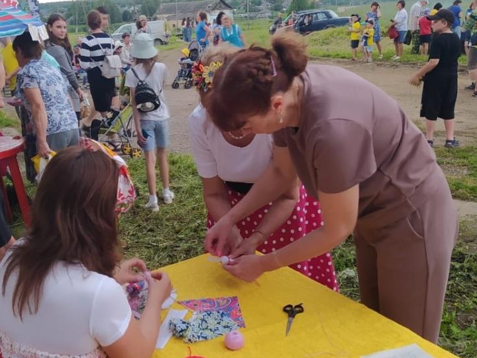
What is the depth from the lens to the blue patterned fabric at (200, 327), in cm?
174.6
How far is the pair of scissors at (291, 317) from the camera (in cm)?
178.2
